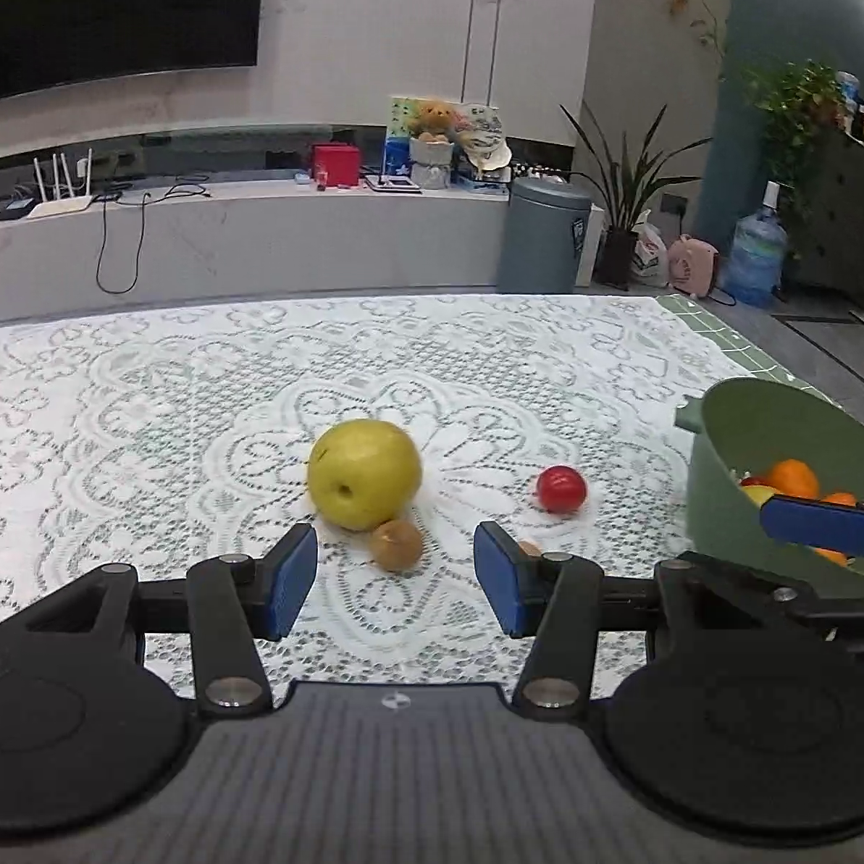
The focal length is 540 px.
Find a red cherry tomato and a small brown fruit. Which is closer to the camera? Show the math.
Red cherry tomato: pixel (563, 489), depth: about 31.2 cm
Small brown fruit: pixel (397, 542), depth: about 26.6 cm
Comparison: 26.6 < 31.2
Closer: small brown fruit
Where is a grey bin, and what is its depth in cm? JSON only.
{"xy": [546, 221], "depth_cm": 145.2}
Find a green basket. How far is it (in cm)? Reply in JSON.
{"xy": [752, 424], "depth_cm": 33.4}
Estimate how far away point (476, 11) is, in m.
1.453
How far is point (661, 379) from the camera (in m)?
0.484
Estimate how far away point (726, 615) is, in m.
0.071
